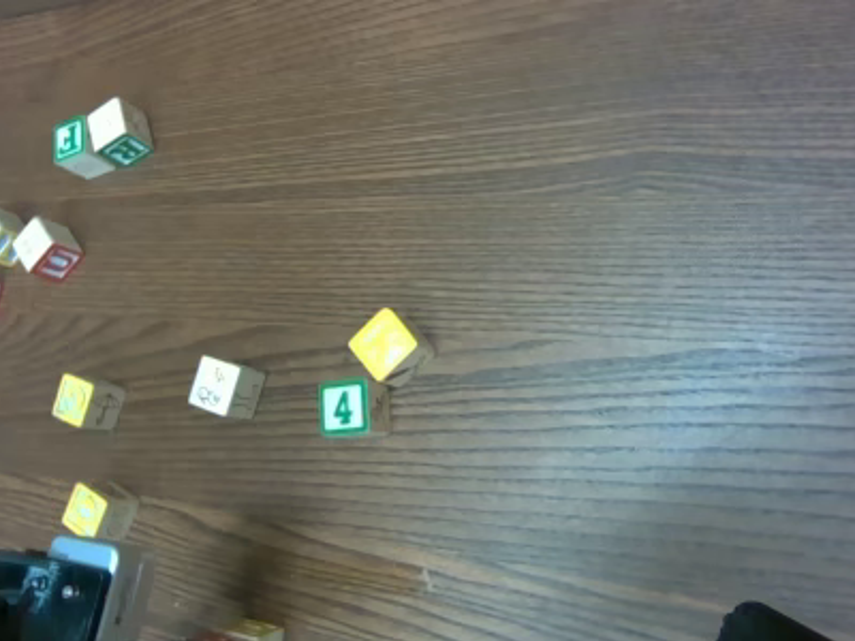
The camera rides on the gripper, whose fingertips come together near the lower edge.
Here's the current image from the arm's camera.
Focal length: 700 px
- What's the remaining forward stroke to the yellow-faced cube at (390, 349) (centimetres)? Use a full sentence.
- The yellow-faced cube at (390, 349) lies ahead of the gripper tips, along the gripper axis, by 27.1 centimetres.
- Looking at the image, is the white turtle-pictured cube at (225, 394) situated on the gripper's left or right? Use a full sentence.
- To reach the white turtle-pictured cube at (225, 394), the hand has to go left.
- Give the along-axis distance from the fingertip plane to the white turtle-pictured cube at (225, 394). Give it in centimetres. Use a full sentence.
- Along the tool axis, the white turtle-pictured cube at (225, 394) sits beyond the tool tip by 29.7 centimetres.
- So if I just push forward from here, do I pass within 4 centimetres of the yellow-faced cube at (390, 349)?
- No.
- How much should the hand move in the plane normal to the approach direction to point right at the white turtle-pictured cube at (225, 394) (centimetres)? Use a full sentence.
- The sideways and vertical offset from the gripper's axis to the white turtle-pictured cube at (225, 394) is 9.7 centimetres left and 10.6 centimetres down.
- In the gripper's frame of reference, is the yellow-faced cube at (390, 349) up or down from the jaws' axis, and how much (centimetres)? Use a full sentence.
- The TCP, moving up or down in gripper coordinates to center on the yellow-faced cube at (390, 349), needs to go 6.7 centimetres down.
